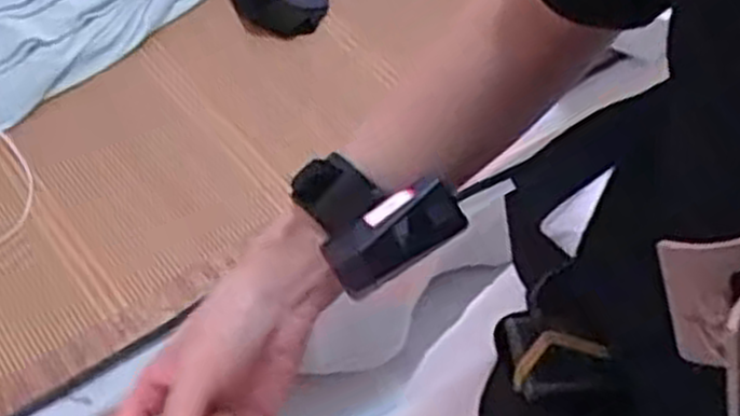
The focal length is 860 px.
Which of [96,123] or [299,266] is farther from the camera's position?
[96,123]

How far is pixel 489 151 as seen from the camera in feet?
1.595

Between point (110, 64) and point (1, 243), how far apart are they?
32.5 centimetres

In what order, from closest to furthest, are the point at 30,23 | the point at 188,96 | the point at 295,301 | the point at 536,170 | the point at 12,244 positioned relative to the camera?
the point at 295,301
the point at 536,170
the point at 12,244
the point at 30,23
the point at 188,96

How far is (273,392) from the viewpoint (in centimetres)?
47.0

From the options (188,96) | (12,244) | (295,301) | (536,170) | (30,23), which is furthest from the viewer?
(188,96)

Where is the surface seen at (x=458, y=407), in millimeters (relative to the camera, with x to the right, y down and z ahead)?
(61, 143, 657)

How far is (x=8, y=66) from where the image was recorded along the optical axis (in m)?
1.123

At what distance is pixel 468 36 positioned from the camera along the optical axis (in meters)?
0.466

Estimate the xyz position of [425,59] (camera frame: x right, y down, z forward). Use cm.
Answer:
(2.8, -7.9, 46.5)

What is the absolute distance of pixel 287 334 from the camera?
0.460m

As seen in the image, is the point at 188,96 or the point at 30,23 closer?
the point at 30,23

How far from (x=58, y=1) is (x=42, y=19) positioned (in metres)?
0.038

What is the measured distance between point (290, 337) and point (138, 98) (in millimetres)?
864

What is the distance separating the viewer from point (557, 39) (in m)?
0.465

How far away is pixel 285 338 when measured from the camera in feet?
1.513

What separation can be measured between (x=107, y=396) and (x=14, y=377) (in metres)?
0.104

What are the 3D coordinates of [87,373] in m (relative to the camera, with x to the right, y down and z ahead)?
(-0.311, 0.184, 0.930)

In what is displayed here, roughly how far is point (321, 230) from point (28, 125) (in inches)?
32.69

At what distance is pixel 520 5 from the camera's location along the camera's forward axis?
0.456m

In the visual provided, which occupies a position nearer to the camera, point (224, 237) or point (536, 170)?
point (536, 170)

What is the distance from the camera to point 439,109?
0.471 metres

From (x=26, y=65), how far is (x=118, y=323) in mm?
418
